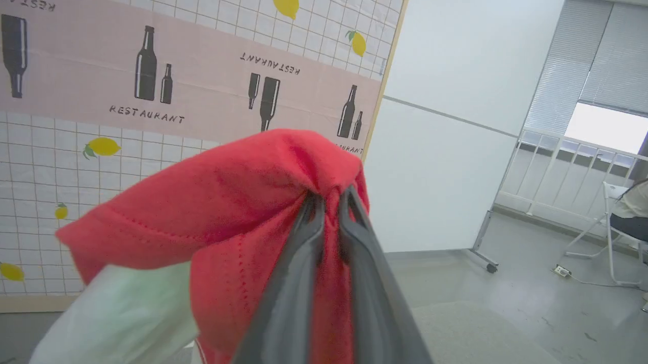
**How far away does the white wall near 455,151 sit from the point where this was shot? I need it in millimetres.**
About 1351 millimetres.

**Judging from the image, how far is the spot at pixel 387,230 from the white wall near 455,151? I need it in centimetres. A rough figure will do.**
About 57 centimetres.

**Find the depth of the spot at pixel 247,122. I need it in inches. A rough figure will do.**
About 30 inches.

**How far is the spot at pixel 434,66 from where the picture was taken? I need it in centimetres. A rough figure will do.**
About 114 centimetres.

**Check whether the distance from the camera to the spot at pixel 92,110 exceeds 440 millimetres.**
Yes.

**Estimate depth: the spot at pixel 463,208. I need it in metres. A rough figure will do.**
About 1.53 metres.

